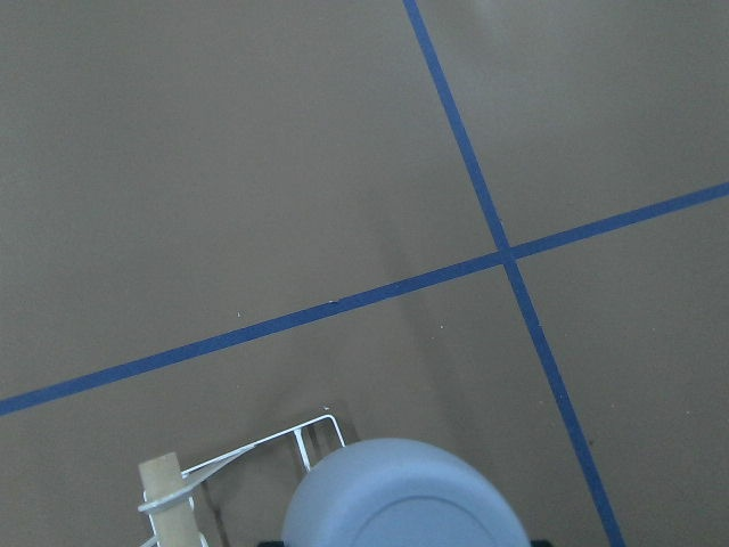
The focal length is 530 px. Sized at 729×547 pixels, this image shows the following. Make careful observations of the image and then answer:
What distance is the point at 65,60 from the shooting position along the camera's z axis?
420 mm

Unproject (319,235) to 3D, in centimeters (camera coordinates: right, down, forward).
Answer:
(-3.4, -3.0, 39.6)

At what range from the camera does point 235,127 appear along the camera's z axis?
41.2 cm

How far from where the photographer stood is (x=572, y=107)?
0.426 meters

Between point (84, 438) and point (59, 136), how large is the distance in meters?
0.227

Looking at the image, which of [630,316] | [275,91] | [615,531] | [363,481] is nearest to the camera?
[363,481]

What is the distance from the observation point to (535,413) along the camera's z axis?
37.4 centimetres

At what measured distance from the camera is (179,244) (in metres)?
0.391

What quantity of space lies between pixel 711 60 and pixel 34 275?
22.13 inches

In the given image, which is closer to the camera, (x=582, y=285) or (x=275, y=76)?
(x=582, y=285)

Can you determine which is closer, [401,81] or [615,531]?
[615,531]

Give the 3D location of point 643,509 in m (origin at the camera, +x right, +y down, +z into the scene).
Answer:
(0.192, 0.161, 0.363)

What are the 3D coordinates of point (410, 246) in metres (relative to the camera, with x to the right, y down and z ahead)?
(0.035, -0.022, 0.397)

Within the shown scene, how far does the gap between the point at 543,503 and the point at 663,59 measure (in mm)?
367

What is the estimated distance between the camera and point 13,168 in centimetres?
39.9

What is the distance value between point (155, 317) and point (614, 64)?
16.33 inches

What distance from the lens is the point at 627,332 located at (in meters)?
0.389

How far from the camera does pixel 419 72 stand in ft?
1.404

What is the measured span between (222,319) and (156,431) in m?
0.087

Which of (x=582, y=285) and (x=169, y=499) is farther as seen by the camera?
(x=582, y=285)

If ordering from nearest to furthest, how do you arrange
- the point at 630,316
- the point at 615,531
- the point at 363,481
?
the point at 363,481 → the point at 615,531 → the point at 630,316

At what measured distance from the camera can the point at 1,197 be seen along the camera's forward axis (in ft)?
1.293

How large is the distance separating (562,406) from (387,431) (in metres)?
0.125
